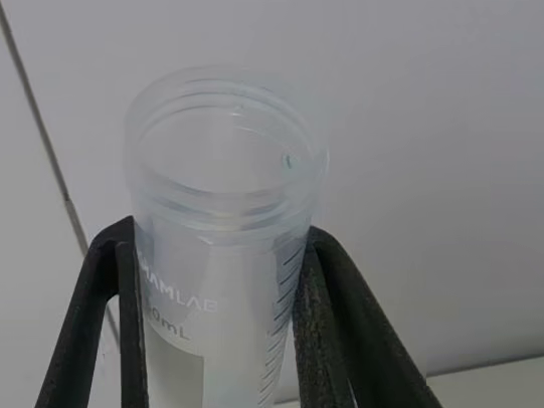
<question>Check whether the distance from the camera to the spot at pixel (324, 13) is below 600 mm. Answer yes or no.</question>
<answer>Yes.</answer>
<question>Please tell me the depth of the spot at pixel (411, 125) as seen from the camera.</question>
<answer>The scene depth at the spot at pixel (411, 125) is 376 mm.</answer>
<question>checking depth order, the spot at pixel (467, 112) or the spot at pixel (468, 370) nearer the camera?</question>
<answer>Checking the spot at pixel (467, 112) against the spot at pixel (468, 370), the one with less depth is the spot at pixel (467, 112).</answer>
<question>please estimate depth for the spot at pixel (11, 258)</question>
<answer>The camera sees the spot at pixel (11, 258) at a depth of 371 mm.</answer>
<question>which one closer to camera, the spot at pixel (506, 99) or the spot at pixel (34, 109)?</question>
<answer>Comparing how far the spot at pixel (506, 99) and the spot at pixel (34, 109) are from the camera, the nearer is the spot at pixel (34, 109).</answer>
